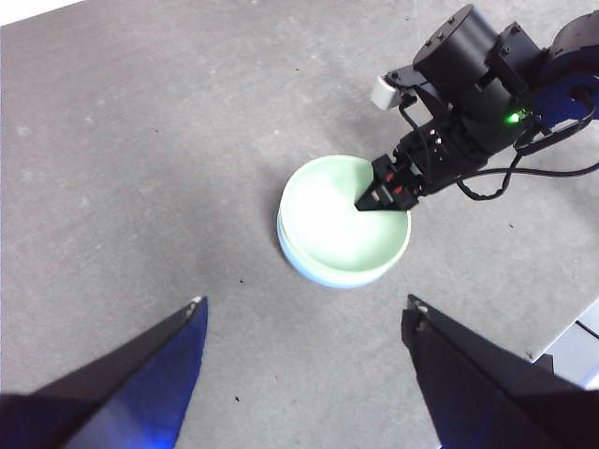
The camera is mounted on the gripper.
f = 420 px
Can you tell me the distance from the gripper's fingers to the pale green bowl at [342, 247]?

Distance from the fingertips to the pale green bowl: 33.6 cm.

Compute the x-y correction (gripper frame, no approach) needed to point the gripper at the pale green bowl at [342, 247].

You'd move 3.9 cm right and 11.5 cm down.

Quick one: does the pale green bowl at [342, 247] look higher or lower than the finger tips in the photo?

In the photo, the pale green bowl at [342, 247] appears higher than the finger tips.

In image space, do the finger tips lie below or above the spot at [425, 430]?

In the picture, the finger tips are above the spot at [425, 430].

